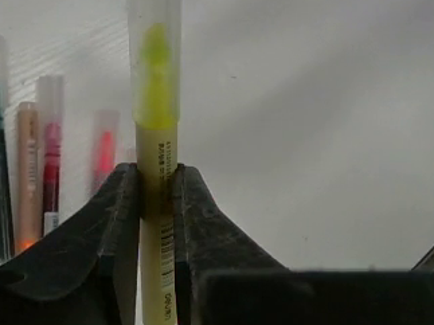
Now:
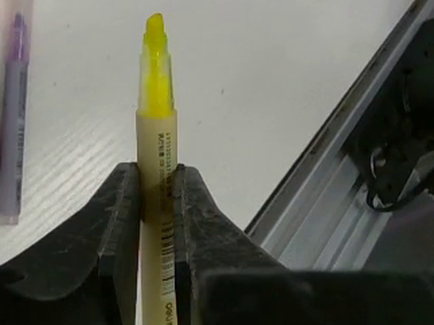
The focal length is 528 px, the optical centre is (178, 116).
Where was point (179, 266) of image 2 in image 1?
on the gripper
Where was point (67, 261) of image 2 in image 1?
on the gripper
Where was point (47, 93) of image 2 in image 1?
hidden
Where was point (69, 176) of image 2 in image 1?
hidden
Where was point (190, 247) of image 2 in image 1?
on the gripper
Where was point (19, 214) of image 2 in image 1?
out of view
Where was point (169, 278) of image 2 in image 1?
on the gripper
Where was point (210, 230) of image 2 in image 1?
on the gripper
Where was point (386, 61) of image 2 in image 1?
out of view
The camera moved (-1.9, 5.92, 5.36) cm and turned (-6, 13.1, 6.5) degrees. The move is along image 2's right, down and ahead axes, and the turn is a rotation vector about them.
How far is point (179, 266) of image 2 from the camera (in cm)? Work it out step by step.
Same point in image 1: it moves with the camera, so can't triangulate
Depth ≈ 7.8 cm
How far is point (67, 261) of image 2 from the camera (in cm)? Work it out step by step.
Same point in image 1: it moves with the camera, so can't triangulate
Depth ≈ 8.1 cm
